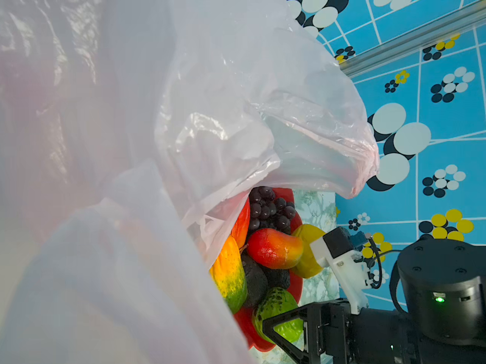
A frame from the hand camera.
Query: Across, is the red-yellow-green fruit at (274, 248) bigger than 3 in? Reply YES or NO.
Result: NO
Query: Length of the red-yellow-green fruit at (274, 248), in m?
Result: 0.076 m end to end.
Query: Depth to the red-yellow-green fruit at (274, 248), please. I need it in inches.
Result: I'd estimate 13.2 in.
